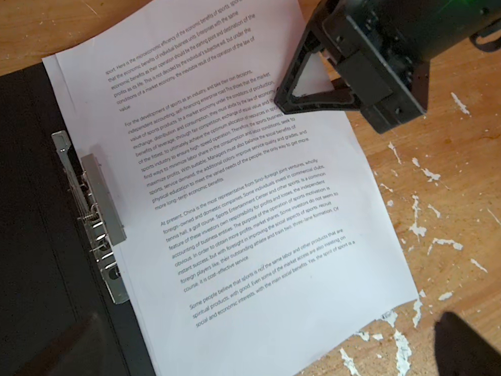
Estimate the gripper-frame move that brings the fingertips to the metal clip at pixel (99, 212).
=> Left by 12.8 centimeters, down by 8.1 centimeters, forward by 15.5 centimeters.
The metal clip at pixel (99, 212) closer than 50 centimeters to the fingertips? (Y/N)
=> Y.
